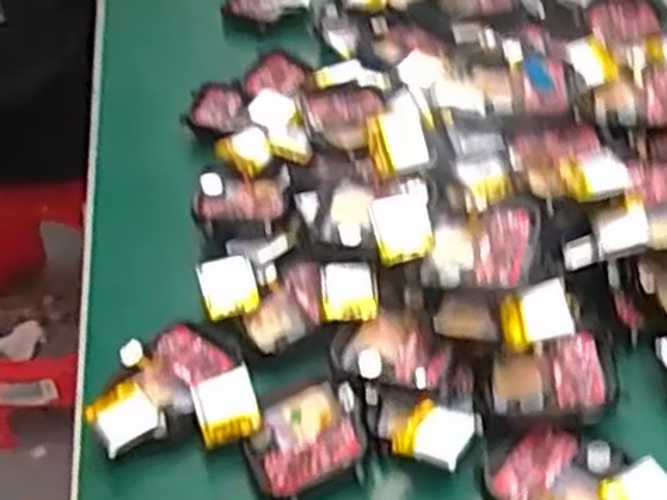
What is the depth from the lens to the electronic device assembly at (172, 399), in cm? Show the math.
Edge pixels: (84, 411), (261, 411)
True size parallel to the image plane ≈ 5.9 cm
Size in the image = 261 - 84 = 177 px
Focal length ≈ 940 px
Depth = focal length · true size / size in the image = 940 · 5.9 / 177 = 31.3 cm
